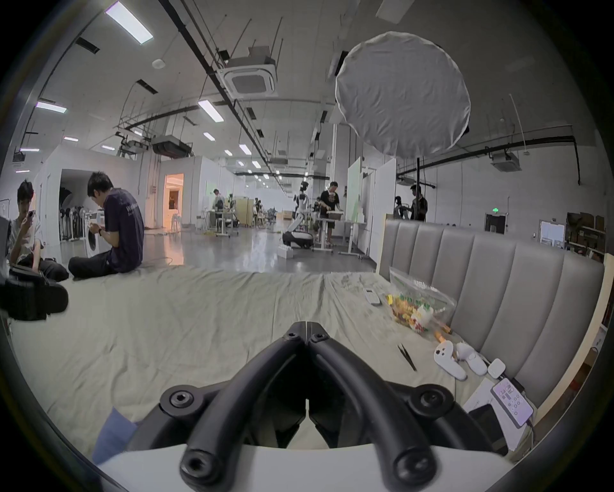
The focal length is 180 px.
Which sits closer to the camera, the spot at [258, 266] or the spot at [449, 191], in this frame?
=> The spot at [258, 266].
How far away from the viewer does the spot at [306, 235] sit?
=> 4.06 m.
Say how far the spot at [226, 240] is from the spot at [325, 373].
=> 5.02 m.
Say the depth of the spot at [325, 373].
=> 0.07 m.
